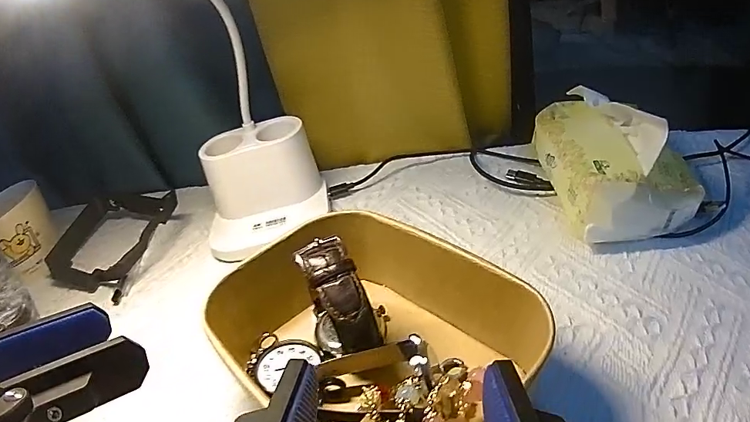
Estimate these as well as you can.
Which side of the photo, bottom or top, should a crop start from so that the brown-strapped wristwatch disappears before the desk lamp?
bottom
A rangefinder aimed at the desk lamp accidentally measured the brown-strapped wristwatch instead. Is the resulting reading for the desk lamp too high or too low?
too low
